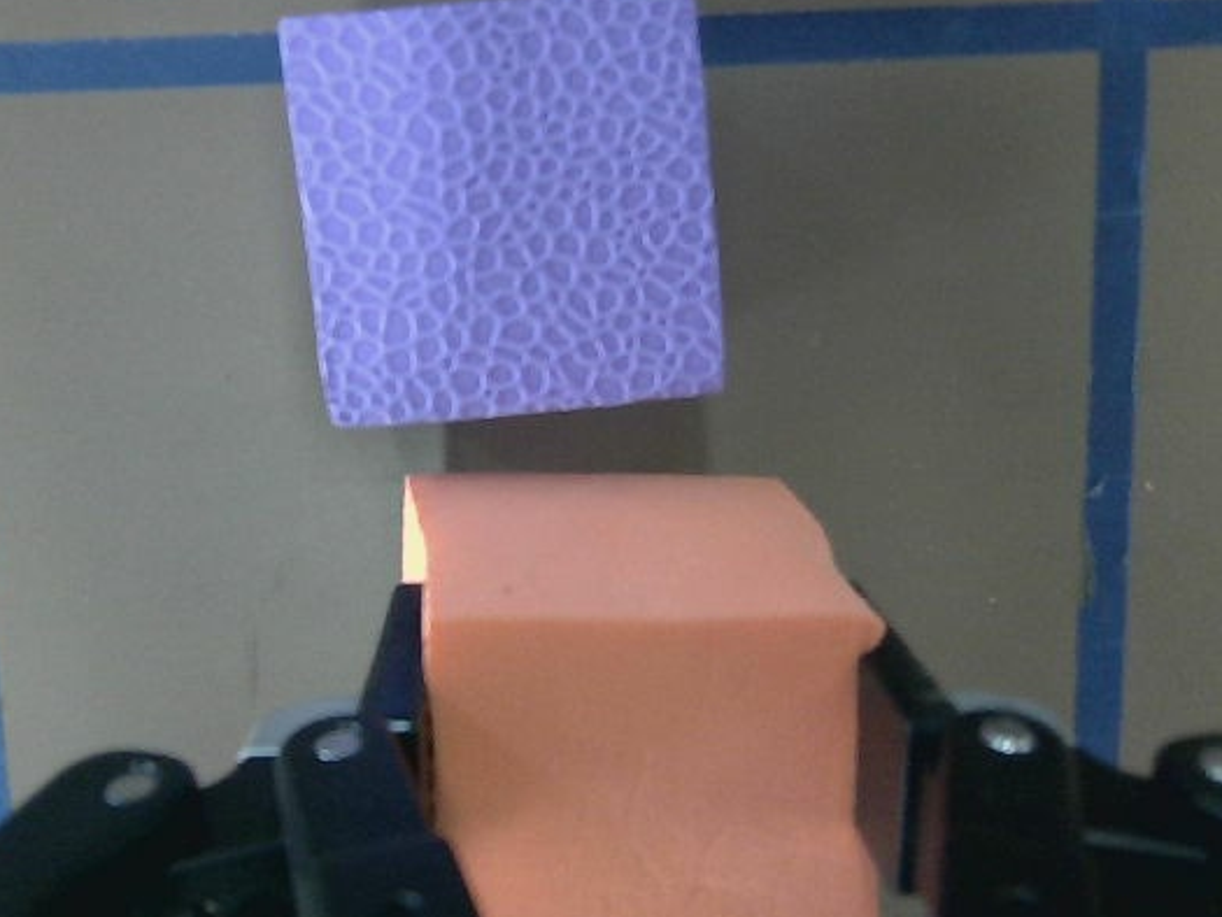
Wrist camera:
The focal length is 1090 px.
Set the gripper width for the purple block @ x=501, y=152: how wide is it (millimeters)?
Just about 57mm.

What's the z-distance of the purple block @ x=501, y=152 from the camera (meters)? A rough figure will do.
Close to 0.15m.

